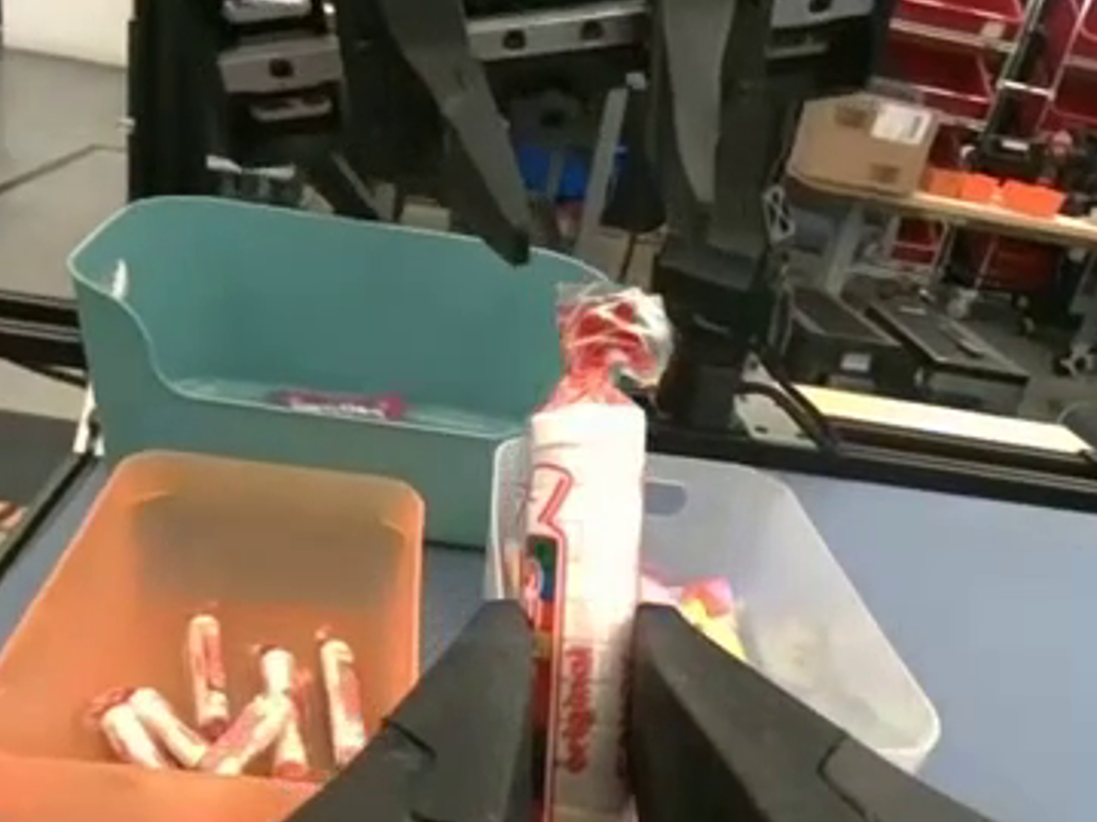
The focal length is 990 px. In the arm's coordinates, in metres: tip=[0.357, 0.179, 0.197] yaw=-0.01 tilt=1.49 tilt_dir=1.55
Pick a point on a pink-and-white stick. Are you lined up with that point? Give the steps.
Pink-and-white stick: at (579, 554)
Going straight down, the gripper lands at: (587, 636)
Gap right in the image ≈ -0.003 m
Gap up in the image ≈ -0.003 m
Image right, in the arm's axes = (cos(yaw), sin(yaw)) = (cos(-0.01), sin(-0.01)) = (1.000, -0.010)
Image up, in the arm's axes = (-sin(yaw), cos(yaw)) = (0.010, 1.000)
Move = gap right · image right + gap up · image up = -0.003 · (1.000, -0.010) + (-0.003) · (0.010, 1.000) = (-0.003, -0.003) m
Target = tip + move = (0.357, 0.179) + (-0.003, -0.003) = (0.354, 0.176) m
Length of the move = √((-0.003)² + (-0.003)²) = 0.004 m
Lined up (within 0.02 m)? 0.004 < 0.02, so yes
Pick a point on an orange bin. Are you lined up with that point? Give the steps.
Orange bin: at (197, 634)
Going straight down, the gripper lands at: (587, 636)
Gap right in the image ≈ -0.113 m
Gap up in the image ≈ 0.247 m
Image right, in the arm's axes = (cos(yaw), sin(yaw)) = (cos(-0.01), sin(-0.01)) = (1.000, -0.010)
Image up, in the arm's axes = (-sin(yaw), cos(yaw)) = (0.010, 1.000)
Move = gap right · image right + gap up · image up = -0.113 · (1.000, -0.010) + 0.247 · (0.010, 1.000) = (-0.111, 0.248) m
Target = tip + move = (0.357, 0.179) + (-0.111, 0.248) = (0.246, 0.427) m
Length of the move = √((-0.111)² + 0.248²) = 0.272 m
Lined up (within 0.02 m)? 0.272 ≥ 0.02, so no
